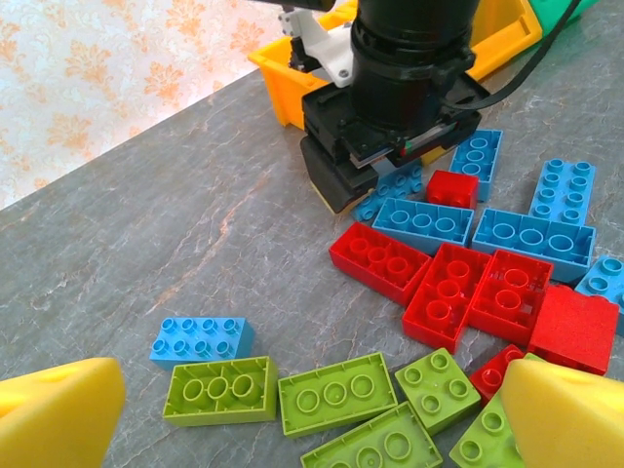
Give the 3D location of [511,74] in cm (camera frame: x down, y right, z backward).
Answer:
(-16.8, 21.4, -39.8)

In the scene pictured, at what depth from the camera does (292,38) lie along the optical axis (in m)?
0.27

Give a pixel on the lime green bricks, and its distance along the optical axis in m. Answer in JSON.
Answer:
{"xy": [336, 392], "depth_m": 0.219}

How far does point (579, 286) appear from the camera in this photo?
0.698 feet

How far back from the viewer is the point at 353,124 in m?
0.23

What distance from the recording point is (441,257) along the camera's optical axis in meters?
0.25

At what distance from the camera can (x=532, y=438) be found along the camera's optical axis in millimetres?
83

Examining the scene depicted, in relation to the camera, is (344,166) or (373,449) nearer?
(373,449)

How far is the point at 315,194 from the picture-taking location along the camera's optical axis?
352 millimetres

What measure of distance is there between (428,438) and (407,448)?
0.041ft

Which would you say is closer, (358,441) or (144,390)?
(358,441)

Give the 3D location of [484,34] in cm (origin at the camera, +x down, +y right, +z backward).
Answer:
(-22.1, 19.6, -42.0)

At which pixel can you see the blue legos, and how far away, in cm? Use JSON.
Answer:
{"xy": [424, 222], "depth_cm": 27.4}

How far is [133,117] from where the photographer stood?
21.44 inches

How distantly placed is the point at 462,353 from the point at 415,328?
0.03 m

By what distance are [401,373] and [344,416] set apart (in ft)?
0.12

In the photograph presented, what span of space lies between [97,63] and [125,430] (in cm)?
45.2

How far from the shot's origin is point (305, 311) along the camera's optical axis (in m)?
0.27

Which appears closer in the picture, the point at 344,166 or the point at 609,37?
the point at 344,166
